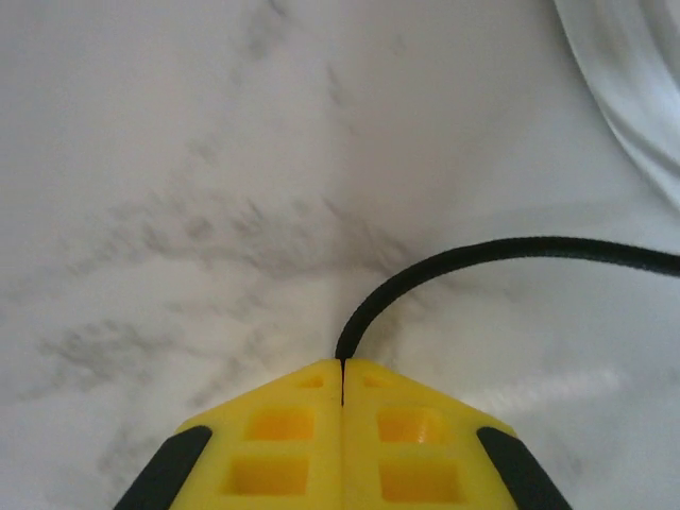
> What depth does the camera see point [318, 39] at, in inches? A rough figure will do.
3 inches
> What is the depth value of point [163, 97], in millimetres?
87 millimetres
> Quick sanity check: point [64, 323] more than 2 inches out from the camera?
Yes
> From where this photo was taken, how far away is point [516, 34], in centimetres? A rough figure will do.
9 centimetres
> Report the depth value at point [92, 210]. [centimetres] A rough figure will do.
9 centimetres
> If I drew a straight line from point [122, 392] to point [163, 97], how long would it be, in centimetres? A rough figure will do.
7 centimetres
